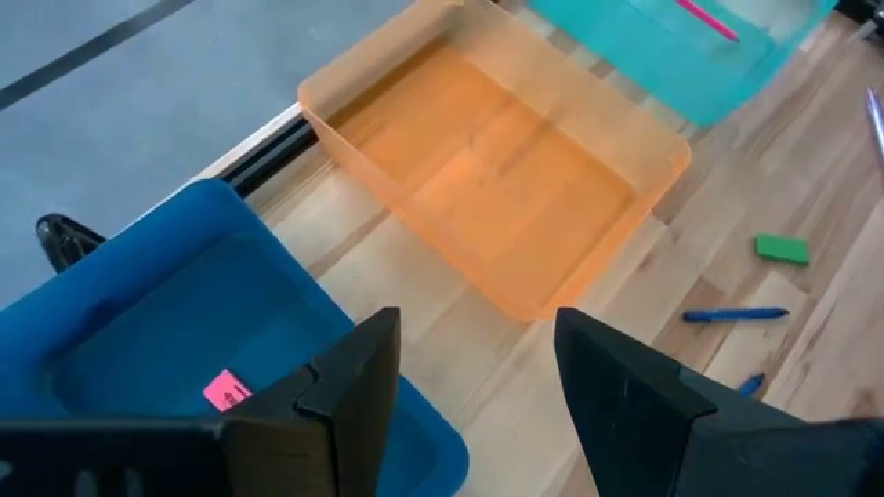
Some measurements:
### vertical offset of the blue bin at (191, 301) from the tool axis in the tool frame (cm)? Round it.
The TCP, moving up or down in gripper coordinates to center on the blue bin at (191, 301), needs to go 9 cm down.

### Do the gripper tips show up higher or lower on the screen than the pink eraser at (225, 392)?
In the picture, the gripper tips appear higher than the pink eraser at (225, 392).

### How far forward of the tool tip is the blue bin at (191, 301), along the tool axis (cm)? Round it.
Close to 20 cm.

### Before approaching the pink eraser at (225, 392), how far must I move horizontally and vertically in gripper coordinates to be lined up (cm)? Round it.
It's 16 cm to the left and 14 cm down in the gripper's frame.

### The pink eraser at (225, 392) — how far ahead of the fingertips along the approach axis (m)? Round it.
Around 0.16 m to go.

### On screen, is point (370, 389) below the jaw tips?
Yes.

